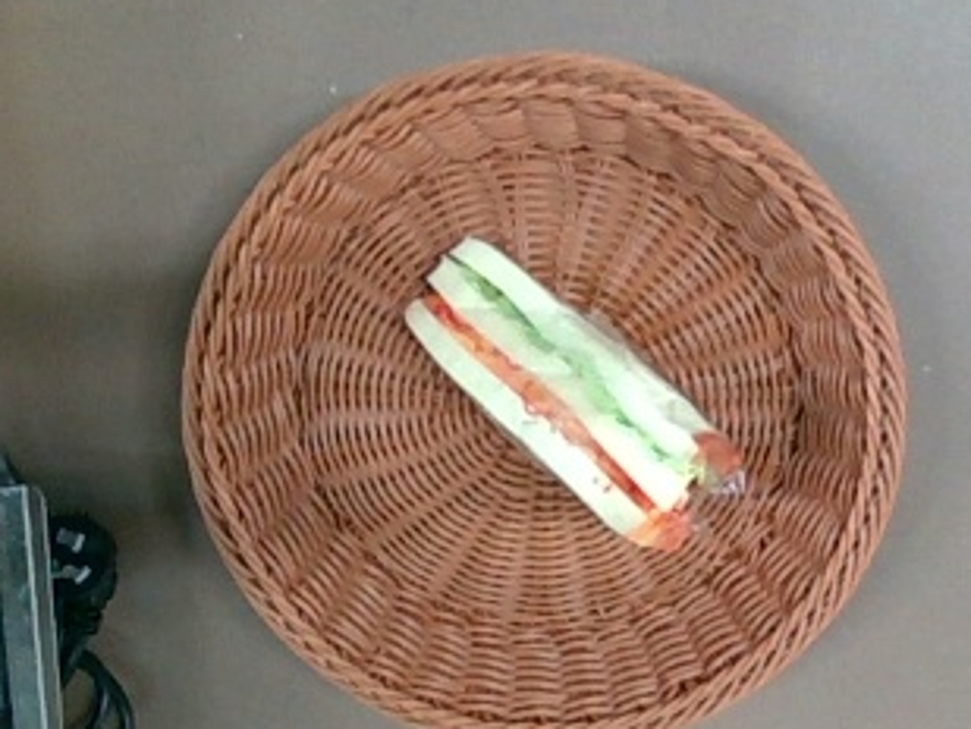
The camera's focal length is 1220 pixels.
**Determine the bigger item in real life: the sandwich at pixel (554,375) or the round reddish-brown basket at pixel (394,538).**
The round reddish-brown basket.

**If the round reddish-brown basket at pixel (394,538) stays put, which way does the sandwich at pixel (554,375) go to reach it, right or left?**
Left.

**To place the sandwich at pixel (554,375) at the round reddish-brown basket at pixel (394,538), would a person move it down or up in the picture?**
Down.

